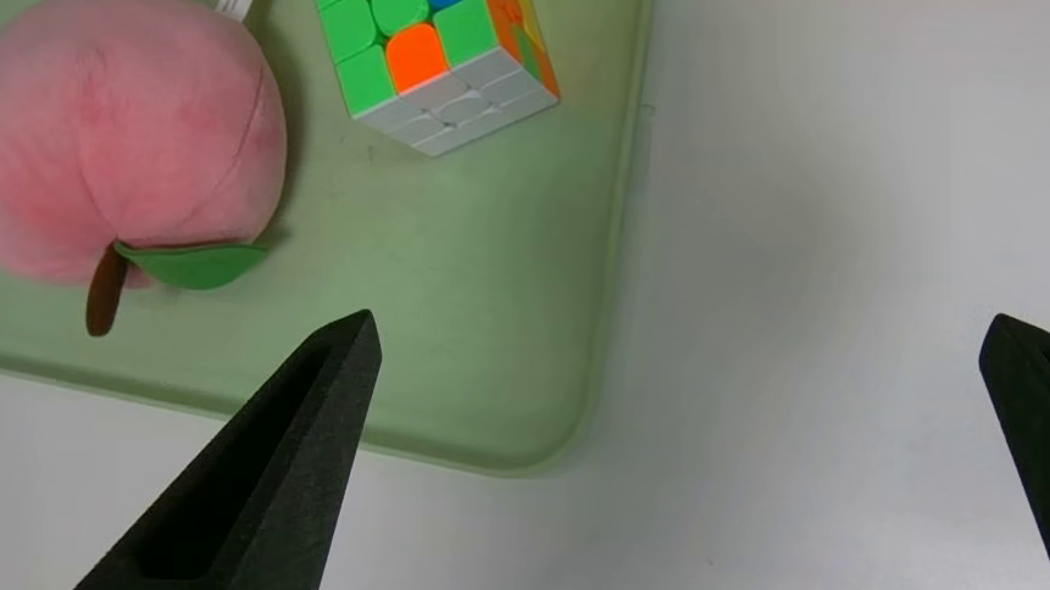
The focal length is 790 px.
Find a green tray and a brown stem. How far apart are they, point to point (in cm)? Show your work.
Green tray: pixel (464, 240), depth ≈ 30.3 cm
Brown stem: pixel (111, 271), depth ≈ 28.3 cm
Offset across the image ≈ 12.4 cm
Depth offset = 30.3 - 28.3 = 2.0 cm
Distance = √(offset across the image² + depth offset²) = √(12.4² + 2.0²) = 12.6 cm
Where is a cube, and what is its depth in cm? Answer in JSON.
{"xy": [437, 45], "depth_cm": 24.2}
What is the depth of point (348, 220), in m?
0.32
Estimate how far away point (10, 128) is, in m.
0.25
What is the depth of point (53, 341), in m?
0.36
